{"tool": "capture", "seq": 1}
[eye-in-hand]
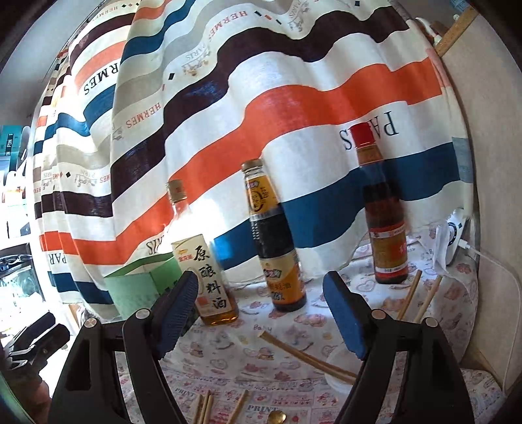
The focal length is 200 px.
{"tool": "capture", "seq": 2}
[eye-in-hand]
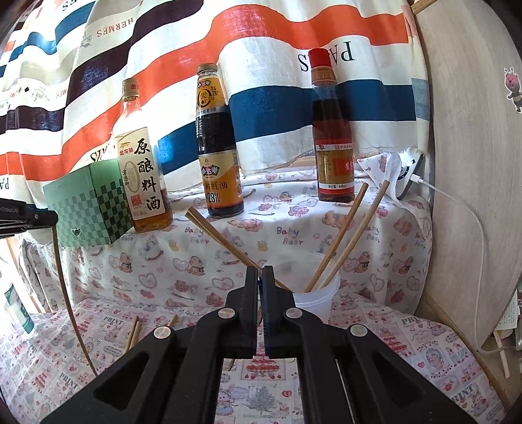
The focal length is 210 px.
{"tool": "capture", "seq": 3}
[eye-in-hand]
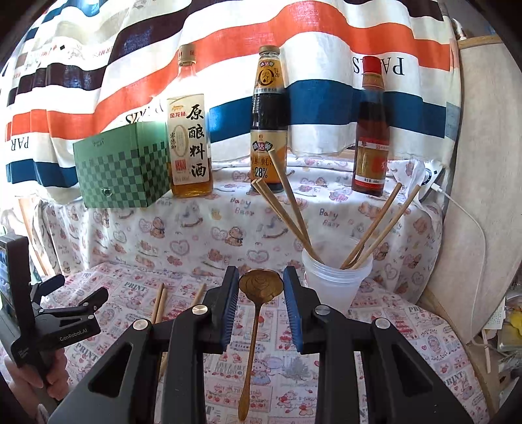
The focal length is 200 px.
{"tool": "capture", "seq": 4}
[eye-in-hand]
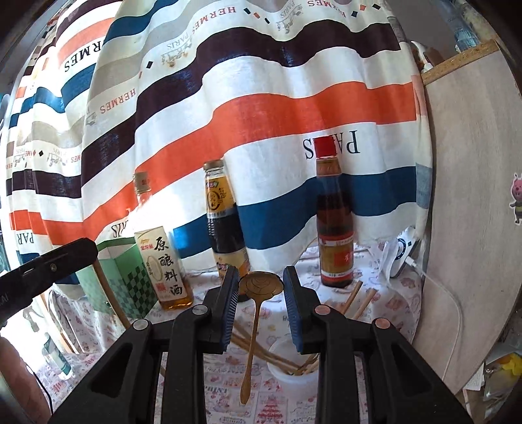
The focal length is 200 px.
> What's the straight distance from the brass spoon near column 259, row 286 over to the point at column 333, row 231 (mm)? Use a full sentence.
The direct distance between the brass spoon near column 259, row 286 and the point at column 333, row 231 works out to 225 millimeters.
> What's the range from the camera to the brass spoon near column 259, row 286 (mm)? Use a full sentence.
Relative to the camera, the brass spoon near column 259, row 286 sits at a depth of 120 millimeters.
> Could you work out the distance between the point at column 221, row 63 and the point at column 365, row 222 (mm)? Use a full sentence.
As the crow flies, the point at column 221, row 63 to the point at column 365, row 222 is 321 millimeters.
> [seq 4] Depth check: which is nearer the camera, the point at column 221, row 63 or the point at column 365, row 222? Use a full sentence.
Comparing the point at column 221, row 63 and the point at column 365, row 222, the smaller distance from the camera belongs to the point at column 221, row 63.
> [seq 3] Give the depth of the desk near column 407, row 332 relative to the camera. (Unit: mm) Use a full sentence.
The distance between the camera and the desk near column 407, row 332 comes out to 211 millimeters.
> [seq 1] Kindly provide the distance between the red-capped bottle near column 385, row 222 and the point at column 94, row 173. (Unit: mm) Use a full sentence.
The distance separating the red-capped bottle near column 385, row 222 and the point at column 94, row 173 is roughly 714 millimeters.
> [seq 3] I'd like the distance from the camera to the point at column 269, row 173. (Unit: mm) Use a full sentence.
Along the camera's viewing axis, the point at column 269, row 173 is 305 millimeters out.
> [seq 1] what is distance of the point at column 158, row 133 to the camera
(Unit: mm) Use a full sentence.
The scene depth at the point at column 158, row 133 is 357 millimeters.
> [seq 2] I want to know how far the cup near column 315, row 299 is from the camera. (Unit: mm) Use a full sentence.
The distance between the camera and the cup near column 315, row 299 comes out to 197 millimeters.
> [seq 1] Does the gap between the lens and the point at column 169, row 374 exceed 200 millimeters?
Yep
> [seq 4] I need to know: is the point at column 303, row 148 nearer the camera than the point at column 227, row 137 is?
Nope
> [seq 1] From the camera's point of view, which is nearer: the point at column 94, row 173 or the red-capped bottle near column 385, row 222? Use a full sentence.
Of the point at column 94, row 173 and the red-capped bottle near column 385, row 222, the one in front from the camera's view is the red-capped bottle near column 385, row 222.
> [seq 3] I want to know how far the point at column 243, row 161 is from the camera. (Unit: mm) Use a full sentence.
The camera sees the point at column 243, row 161 at a depth of 377 millimeters.
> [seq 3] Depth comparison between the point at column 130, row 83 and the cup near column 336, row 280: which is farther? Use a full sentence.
Between the point at column 130, row 83 and the cup near column 336, row 280, the greater distance from the camera belongs to the point at column 130, row 83.
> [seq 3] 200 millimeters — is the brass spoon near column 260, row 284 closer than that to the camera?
Yep
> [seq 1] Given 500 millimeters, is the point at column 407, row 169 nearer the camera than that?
Yep
